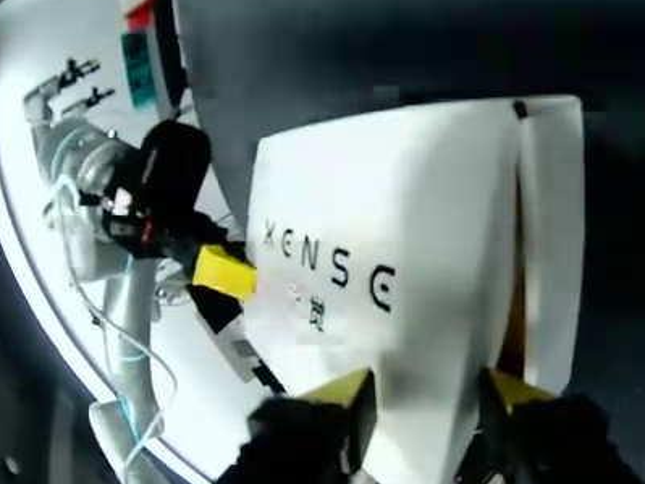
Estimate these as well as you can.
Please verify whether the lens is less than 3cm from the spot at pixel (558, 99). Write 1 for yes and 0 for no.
0
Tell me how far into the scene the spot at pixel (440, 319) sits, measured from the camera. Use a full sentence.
In this image, the depth of the spot at pixel (440, 319) is roughly 10.0cm.
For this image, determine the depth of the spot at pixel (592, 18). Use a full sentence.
In camera coordinates, the spot at pixel (592, 18) has a depth of 6.1cm.
